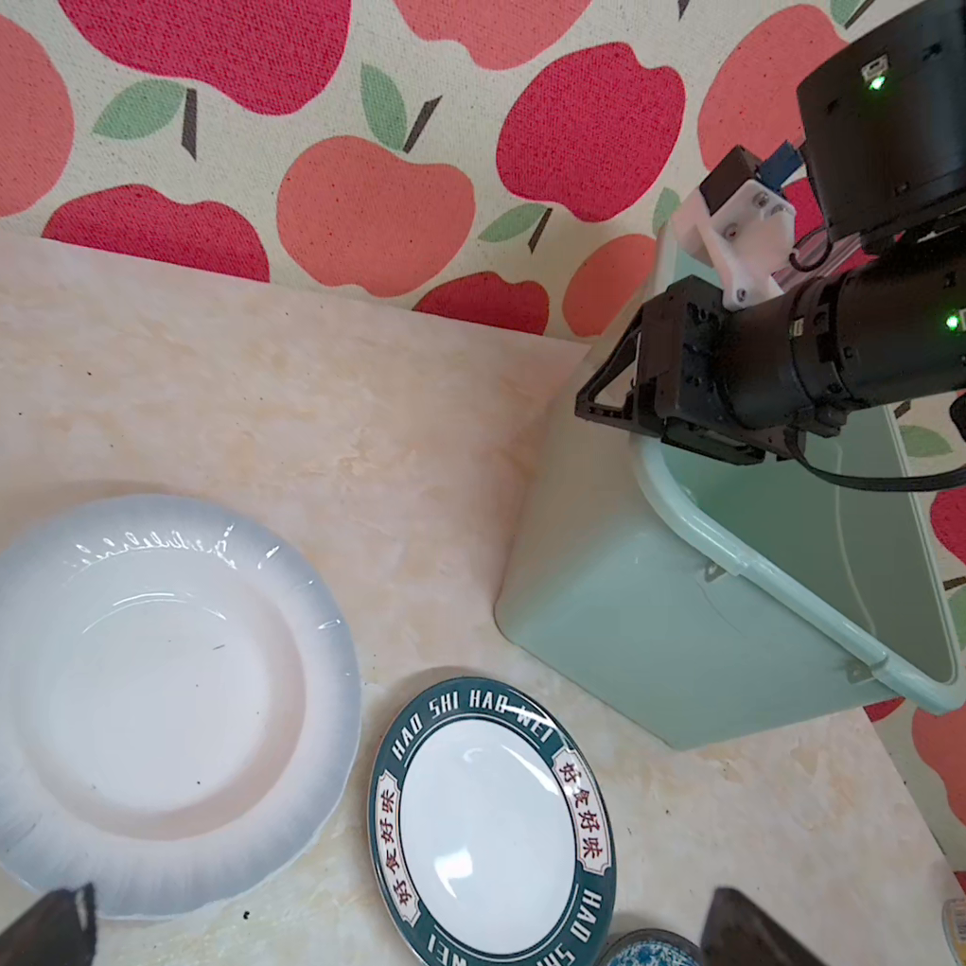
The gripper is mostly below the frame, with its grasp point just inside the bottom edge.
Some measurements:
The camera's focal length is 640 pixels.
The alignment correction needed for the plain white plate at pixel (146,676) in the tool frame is 14.2 centimetres to the left and 13.2 centimetres down.
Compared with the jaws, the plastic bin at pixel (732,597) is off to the right.
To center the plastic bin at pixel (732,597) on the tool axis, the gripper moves 18.7 centimetres to the right and 9.0 centimetres down.
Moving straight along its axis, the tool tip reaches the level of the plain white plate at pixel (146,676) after 23.2 centimetres.
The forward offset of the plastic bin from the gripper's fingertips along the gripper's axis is 24.3 centimetres.
